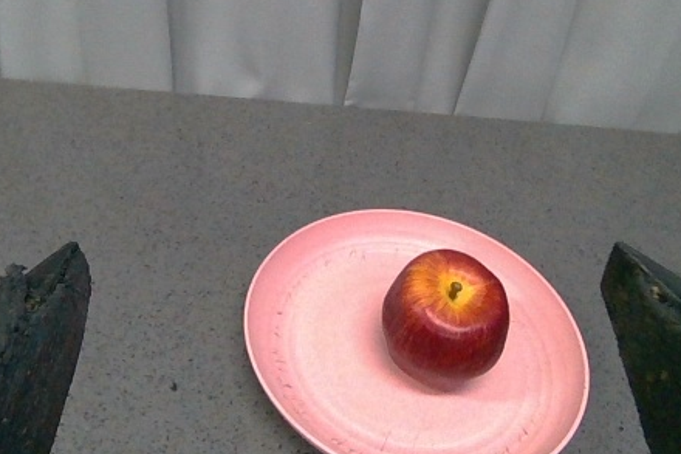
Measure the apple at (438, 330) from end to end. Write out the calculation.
Physical size ≈ 8.2 cm
Edges: (409, 375), (482, 266)
Apparent size = √((482 − 409)² + (375 − 266)²) = 131 px
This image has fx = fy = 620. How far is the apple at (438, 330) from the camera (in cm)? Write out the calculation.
Distance from the camera = focal length × physical size / apparent size = 620 × 8.2 / 131 = 38.8 cm
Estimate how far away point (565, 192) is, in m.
0.603
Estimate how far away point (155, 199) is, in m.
0.563
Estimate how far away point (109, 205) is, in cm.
55.4
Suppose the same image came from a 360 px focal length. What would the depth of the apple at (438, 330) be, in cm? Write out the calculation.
Distance from the camera = focal length × physical size / apparent size = 360 × 8.2 / 131 = 22.5 cm
